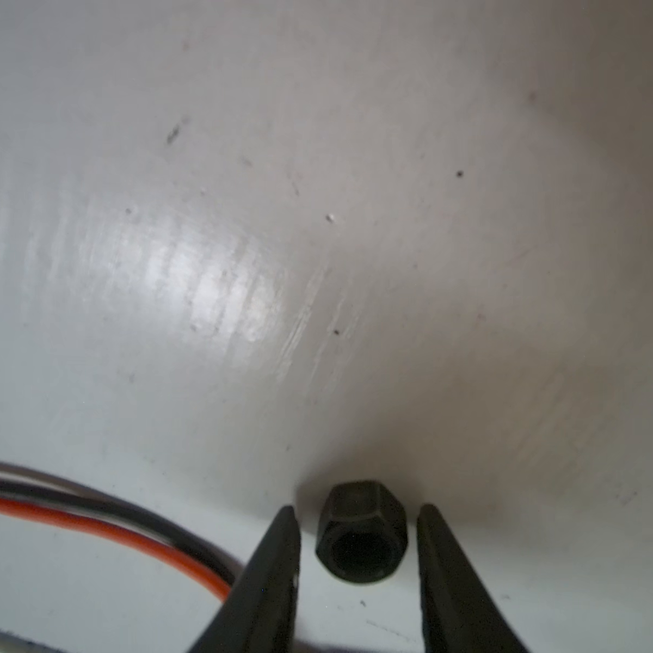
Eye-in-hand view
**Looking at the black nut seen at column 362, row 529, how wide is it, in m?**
approx. 0.02 meters

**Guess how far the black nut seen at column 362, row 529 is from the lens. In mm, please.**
approx. 86 millimeters

